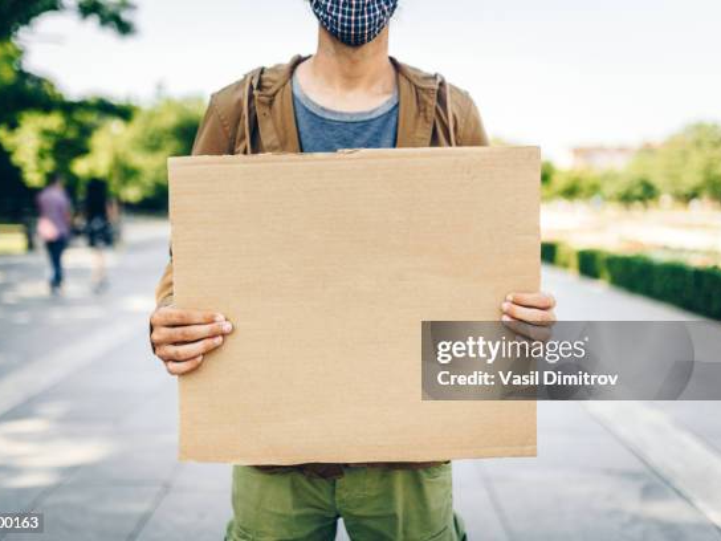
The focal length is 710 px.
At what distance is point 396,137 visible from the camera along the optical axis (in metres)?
1.51

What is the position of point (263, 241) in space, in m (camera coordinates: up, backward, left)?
(0.05, -1.23, 0.17)

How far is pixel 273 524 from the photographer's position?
153 centimetres

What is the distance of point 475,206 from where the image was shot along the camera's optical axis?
1.24m

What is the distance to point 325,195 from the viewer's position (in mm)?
1222

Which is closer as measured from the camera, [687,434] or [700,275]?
[687,434]

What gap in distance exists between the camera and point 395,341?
1.26 metres

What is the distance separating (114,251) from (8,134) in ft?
14.7

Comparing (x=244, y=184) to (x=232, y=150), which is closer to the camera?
(x=244, y=184)

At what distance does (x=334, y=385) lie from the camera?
127 cm

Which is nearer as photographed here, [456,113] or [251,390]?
[251,390]

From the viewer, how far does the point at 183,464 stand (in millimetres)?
4135

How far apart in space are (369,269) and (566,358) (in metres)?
0.45

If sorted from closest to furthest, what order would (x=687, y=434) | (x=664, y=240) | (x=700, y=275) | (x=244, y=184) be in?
(x=244, y=184)
(x=687, y=434)
(x=700, y=275)
(x=664, y=240)

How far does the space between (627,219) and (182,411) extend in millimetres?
41293

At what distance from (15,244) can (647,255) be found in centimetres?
1899

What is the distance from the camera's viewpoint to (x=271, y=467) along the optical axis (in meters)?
1.51

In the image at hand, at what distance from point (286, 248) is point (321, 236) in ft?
0.21

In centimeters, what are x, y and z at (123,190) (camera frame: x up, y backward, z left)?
(357, -3134, 1054)

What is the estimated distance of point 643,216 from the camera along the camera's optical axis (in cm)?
5009

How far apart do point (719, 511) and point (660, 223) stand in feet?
117

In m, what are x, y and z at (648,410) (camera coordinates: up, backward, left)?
(-1.05, -5.34, -2.16)

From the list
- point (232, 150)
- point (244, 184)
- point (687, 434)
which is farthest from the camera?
point (687, 434)
